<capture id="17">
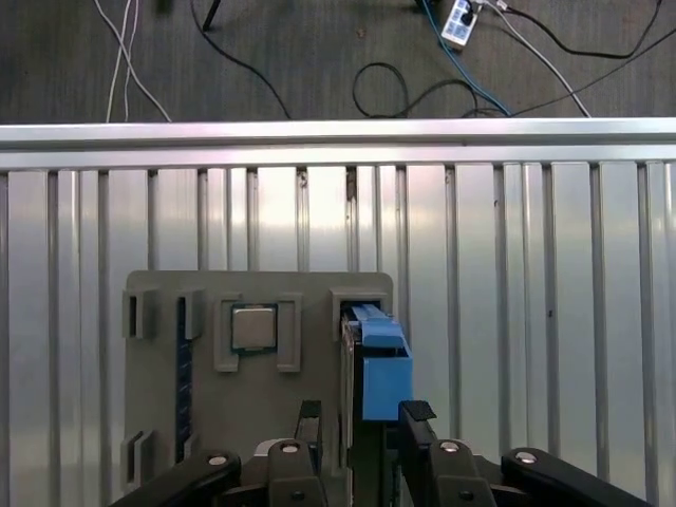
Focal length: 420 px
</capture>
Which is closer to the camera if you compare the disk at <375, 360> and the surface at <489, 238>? disk at <375, 360>
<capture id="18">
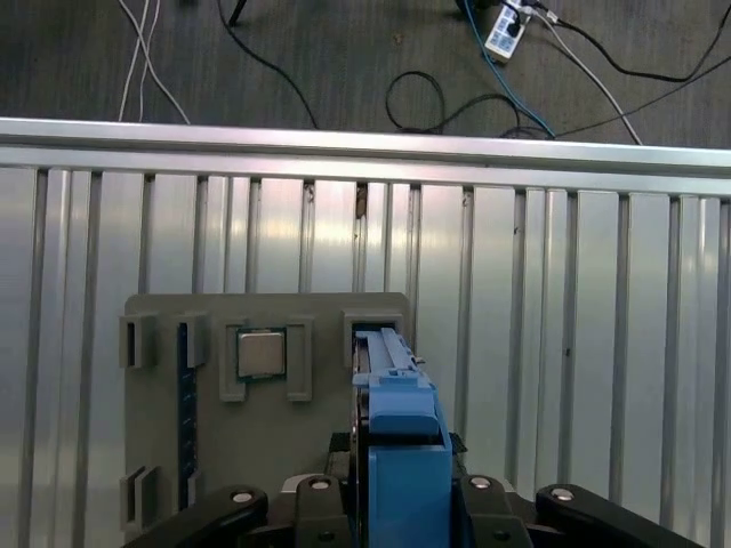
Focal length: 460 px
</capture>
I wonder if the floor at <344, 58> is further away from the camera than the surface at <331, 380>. Yes
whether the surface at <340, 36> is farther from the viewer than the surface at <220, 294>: Yes
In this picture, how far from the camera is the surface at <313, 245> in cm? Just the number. 33.9
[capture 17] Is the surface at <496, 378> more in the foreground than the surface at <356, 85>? Yes
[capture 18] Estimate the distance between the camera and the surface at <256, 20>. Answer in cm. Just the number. 119.0
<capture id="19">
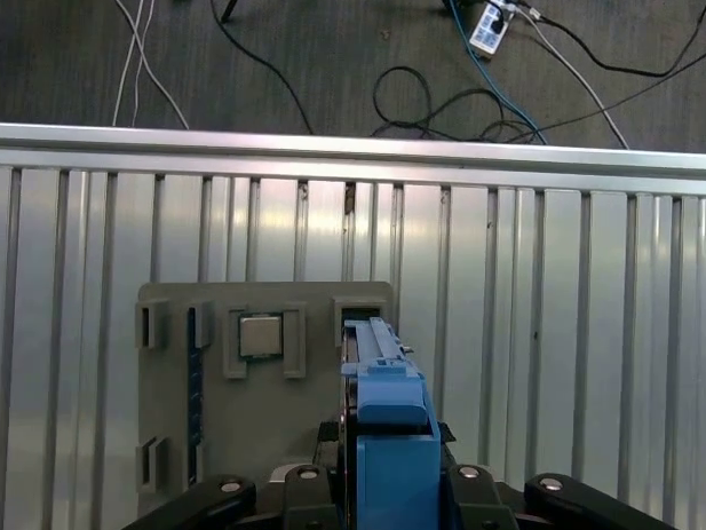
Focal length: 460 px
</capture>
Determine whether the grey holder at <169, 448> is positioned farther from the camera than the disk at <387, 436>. Yes
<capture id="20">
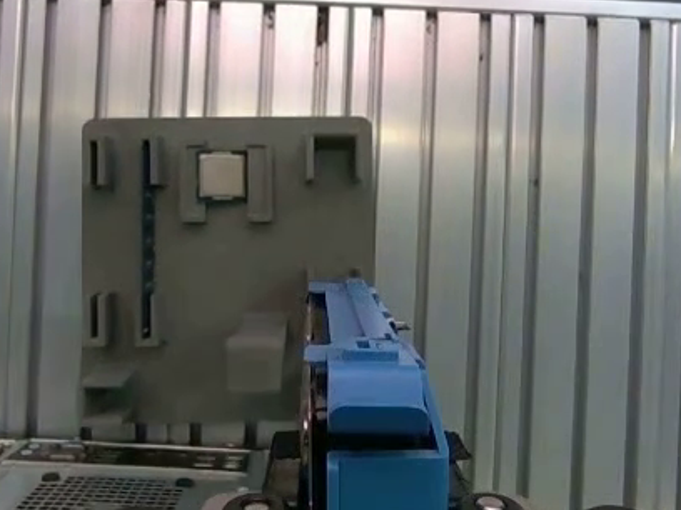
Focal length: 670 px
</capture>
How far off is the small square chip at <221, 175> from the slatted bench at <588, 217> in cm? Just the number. 27.0
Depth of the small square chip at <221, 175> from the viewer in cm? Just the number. 46.1
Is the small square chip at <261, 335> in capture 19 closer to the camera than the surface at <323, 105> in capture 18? Yes
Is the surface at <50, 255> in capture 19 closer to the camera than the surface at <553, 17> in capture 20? Yes
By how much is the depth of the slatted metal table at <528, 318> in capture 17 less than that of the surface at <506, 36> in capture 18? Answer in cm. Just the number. 84.1
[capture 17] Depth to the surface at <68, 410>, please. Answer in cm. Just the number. 33.0
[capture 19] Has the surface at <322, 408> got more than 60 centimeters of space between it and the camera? No
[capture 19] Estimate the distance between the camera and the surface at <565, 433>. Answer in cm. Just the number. 37.8
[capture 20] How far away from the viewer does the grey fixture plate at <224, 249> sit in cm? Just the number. 47.1
